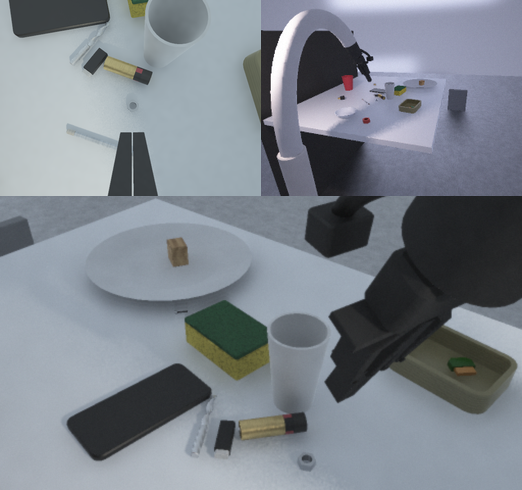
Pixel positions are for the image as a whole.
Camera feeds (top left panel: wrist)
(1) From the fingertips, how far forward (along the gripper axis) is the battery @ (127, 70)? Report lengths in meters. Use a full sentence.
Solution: In the gripper's forward direction, the gap from the tips to the battery @ (127, 70) measures 0.139 m.
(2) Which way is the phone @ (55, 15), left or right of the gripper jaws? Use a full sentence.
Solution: To bring the tool in line with the phone @ (55, 15), nudge it left.
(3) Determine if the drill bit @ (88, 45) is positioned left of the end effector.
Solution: yep
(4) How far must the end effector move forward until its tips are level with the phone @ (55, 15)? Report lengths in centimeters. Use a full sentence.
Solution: For the fingertips to be even with the phone @ (55, 15), the arm must advance 18.5 cm.
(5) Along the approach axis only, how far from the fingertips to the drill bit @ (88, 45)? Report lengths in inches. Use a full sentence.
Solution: The approach-axis offset between the TCP and the drill bit @ (88, 45) is 6.6 in.
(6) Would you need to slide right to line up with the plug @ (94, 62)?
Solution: nope
